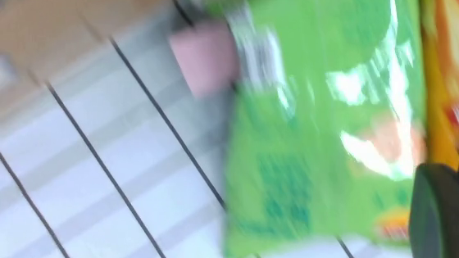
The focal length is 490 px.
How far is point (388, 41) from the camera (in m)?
0.247
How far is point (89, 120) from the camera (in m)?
0.311
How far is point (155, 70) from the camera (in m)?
0.317
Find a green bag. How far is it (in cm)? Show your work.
Position in the image: (326, 145)
Endpoints: (241, 82), (424, 84)
Apparent size = sqrt((424 - 241)^2 + (84 - 82)^2) = 183 px
Real size ≈ 9.3 cm
Distance = focal length * real size / apparent size = 490 * 9.3 / 183 = 24.9 cm
